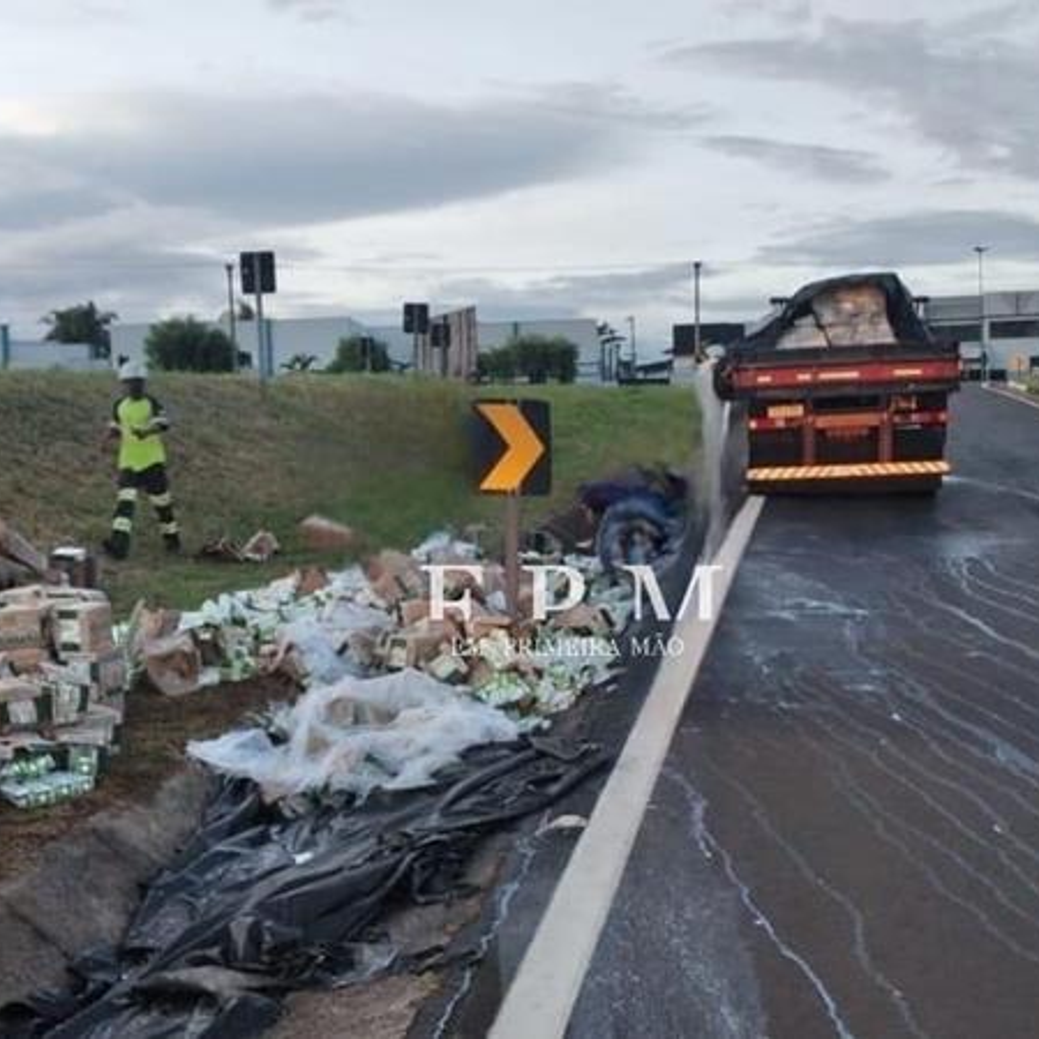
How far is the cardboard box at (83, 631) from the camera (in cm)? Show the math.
Edge pixels: (52, 628), (113, 628)
True span ~ 31.1 cm
Span in pixels = 113 - 52 = 61 px
Focal length ~ 1550 px
Distance = focal length * true span / span in pixels = 1550 * 31.1 / 61 = 790.2 cm
